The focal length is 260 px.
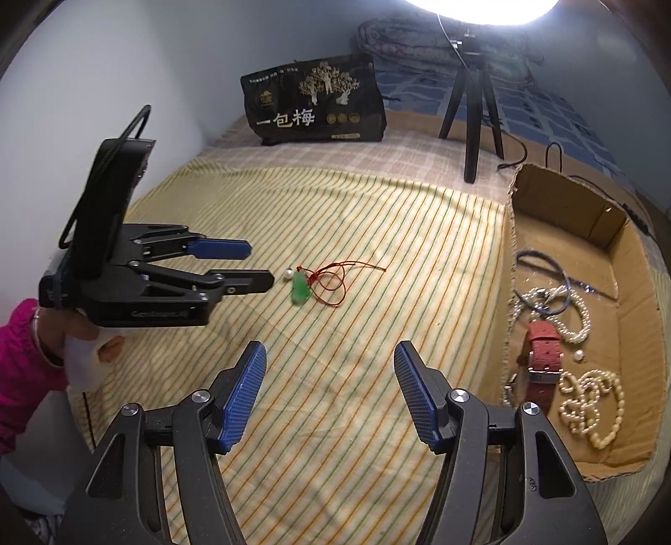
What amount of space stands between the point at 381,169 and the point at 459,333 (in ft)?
0.764

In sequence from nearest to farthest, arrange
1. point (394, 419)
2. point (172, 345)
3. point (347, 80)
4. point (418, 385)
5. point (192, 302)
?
1. point (418, 385)
2. point (192, 302)
3. point (394, 419)
4. point (172, 345)
5. point (347, 80)

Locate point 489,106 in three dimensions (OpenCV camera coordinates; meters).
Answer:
(0.223, -0.242, 0.250)

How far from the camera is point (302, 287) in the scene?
22.6 centimetres

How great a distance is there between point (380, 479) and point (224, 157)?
21.26 inches

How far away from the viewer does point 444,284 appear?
203 millimetres

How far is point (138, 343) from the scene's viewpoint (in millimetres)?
226

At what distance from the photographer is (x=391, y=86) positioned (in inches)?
24.26

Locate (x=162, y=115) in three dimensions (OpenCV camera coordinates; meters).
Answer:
(-0.351, -0.340, 0.374)

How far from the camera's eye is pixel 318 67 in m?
0.293

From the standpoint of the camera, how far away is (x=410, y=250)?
0.758 ft

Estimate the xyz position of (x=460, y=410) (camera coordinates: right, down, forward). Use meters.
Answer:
(0.040, 0.041, 0.065)

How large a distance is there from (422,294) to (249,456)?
0.611 ft

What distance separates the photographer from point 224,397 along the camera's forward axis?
74mm

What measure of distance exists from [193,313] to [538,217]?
334 millimetres

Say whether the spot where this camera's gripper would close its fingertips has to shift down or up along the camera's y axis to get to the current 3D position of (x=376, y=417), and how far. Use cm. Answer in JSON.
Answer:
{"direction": "down", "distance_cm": 5.7}

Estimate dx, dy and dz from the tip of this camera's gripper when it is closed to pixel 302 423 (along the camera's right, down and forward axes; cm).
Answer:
(-2.0, 6.5, 3.2)

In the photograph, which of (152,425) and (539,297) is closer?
(152,425)

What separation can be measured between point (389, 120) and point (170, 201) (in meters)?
0.425

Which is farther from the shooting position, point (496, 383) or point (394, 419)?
point (394, 419)

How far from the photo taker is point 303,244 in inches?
10.25

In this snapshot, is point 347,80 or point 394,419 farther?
point 347,80

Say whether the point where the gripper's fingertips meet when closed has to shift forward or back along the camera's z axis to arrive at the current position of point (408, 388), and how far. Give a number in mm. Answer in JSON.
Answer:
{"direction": "back", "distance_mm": 37}

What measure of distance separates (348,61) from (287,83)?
10.9cm

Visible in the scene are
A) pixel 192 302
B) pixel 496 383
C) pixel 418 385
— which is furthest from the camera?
pixel 192 302

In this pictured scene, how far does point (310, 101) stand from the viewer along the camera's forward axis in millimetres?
346

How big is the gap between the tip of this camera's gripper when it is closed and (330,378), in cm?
6.0
